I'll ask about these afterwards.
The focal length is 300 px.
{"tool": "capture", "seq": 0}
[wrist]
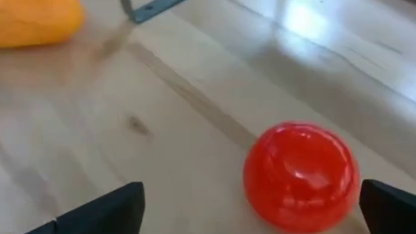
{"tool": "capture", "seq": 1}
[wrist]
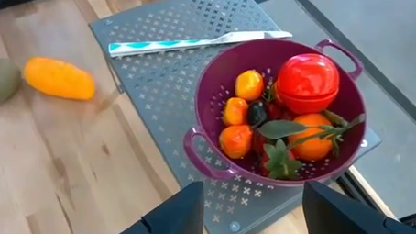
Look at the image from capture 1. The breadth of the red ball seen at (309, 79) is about 0.054 m.
